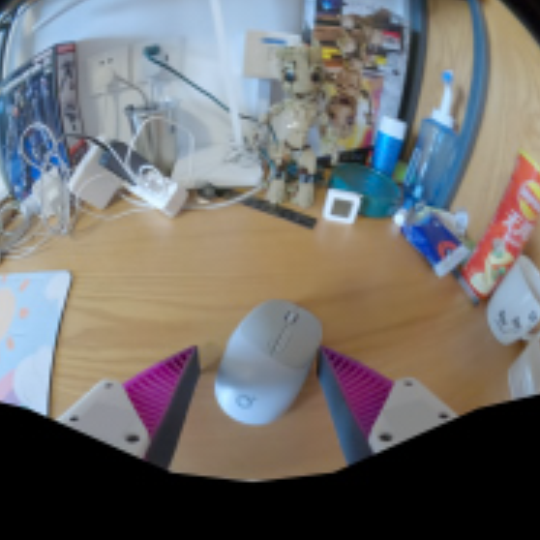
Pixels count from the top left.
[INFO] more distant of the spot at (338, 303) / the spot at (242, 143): spot at (242, 143)
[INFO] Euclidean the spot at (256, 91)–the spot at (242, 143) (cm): 11
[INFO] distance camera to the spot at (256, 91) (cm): 36
